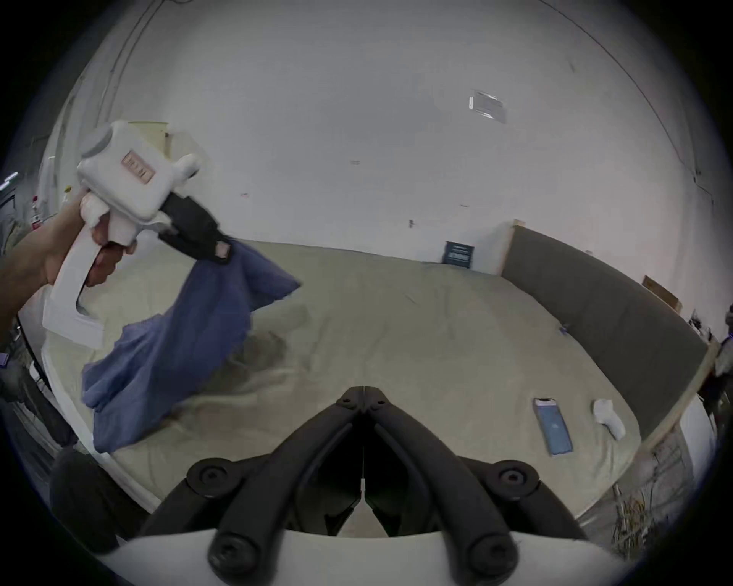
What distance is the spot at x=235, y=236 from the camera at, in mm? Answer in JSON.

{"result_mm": 1174}

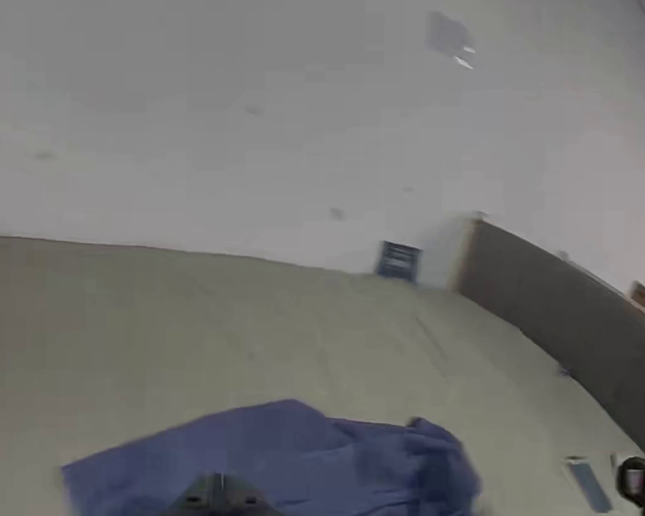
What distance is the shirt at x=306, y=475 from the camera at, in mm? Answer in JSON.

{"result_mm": 350}

